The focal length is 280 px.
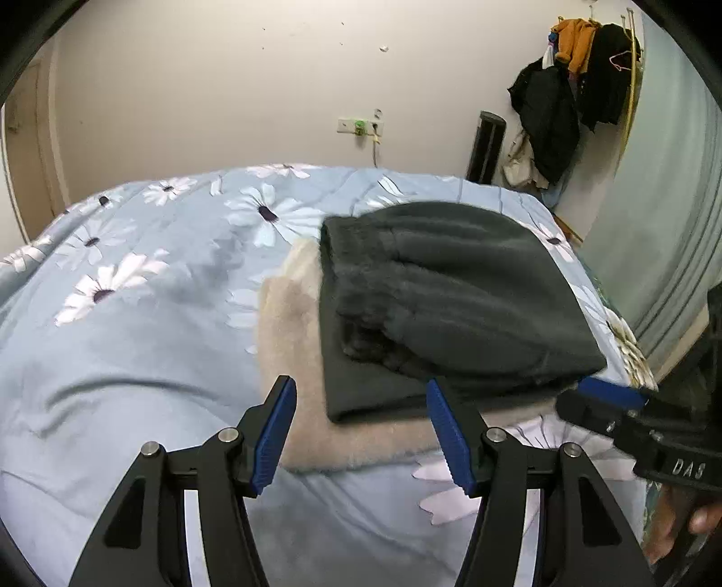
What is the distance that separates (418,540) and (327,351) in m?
0.149

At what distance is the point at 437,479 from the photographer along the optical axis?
0.172 metres

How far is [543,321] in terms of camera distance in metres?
0.166

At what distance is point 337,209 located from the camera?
0.435m

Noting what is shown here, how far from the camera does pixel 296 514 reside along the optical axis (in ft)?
0.456

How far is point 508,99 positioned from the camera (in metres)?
1.090

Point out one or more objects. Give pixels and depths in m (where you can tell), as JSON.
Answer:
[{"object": "folded beige fleece garment", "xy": [293, 324], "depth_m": 0.211}, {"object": "socket", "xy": [359, 126], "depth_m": 1.303}, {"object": "pale curtain", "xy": [668, 225]}, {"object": "blue flowered bedspread", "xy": [136, 338], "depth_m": 0.159}, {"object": "folded dark grey garment", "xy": [451, 293], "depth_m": 0.159}, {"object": "black tower", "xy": [485, 144], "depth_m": 1.168}]

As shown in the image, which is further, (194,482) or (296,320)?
(296,320)

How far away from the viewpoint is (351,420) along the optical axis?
0.560 feet

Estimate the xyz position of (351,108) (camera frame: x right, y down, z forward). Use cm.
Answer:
(-4.5, -109.9, 122.8)

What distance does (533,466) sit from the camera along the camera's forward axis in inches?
2.45

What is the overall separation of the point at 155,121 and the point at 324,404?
2.028m

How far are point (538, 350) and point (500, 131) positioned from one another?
1.464 meters

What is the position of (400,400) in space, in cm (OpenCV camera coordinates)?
(2.5, 5.5, 16.3)

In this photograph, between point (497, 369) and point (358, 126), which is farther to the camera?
point (358, 126)

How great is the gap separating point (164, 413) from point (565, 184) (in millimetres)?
1957

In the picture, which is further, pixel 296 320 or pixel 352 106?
pixel 352 106

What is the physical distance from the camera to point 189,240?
343 mm
